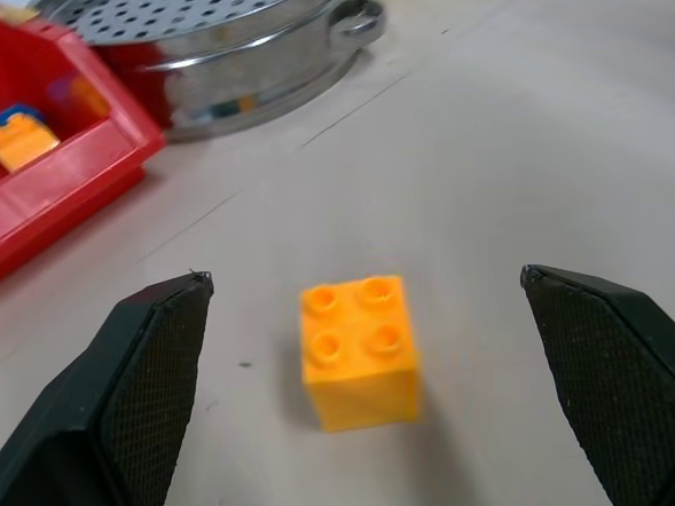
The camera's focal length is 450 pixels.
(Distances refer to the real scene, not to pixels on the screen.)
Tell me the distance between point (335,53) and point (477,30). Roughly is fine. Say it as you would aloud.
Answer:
Ten centimetres
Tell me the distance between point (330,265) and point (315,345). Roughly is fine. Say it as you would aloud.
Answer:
Seven centimetres
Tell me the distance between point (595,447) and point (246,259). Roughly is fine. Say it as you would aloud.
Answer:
Fifteen centimetres
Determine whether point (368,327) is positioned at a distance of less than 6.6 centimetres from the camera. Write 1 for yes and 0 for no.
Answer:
0
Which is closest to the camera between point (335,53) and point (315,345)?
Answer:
Point (315,345)
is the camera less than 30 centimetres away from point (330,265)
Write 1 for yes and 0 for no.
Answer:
1
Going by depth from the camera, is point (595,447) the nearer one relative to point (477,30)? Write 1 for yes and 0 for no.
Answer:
1
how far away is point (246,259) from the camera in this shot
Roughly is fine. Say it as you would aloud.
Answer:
Twenty centimetres
